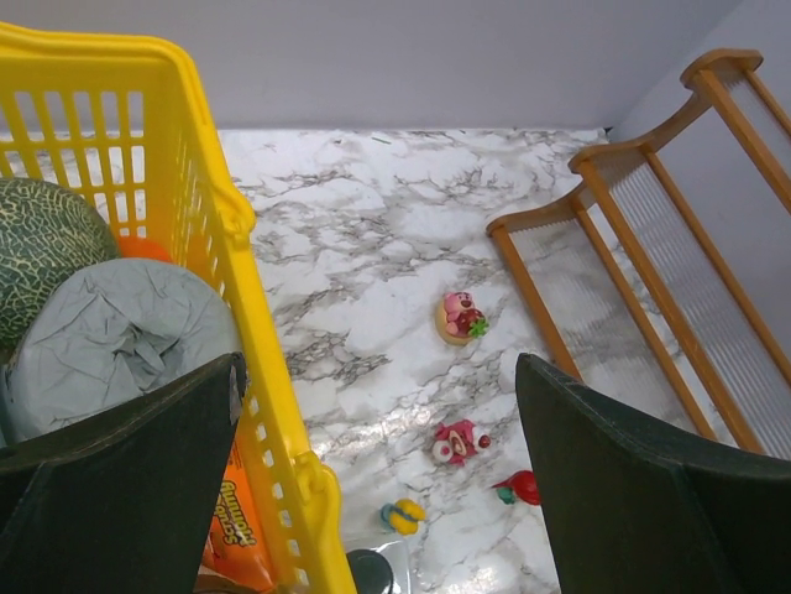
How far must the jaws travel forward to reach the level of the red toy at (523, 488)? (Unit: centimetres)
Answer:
~9.1 centimetres
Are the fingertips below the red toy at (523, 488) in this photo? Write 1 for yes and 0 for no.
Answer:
0
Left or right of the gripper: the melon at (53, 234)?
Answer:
left
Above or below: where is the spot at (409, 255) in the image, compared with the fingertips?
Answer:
above
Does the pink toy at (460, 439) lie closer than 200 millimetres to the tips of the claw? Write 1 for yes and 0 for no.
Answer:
0
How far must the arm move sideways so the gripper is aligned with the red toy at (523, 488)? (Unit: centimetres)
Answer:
13.5 centimetres right
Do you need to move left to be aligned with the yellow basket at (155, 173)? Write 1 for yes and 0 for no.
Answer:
1
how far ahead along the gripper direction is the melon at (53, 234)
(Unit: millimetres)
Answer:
~150 millimetres
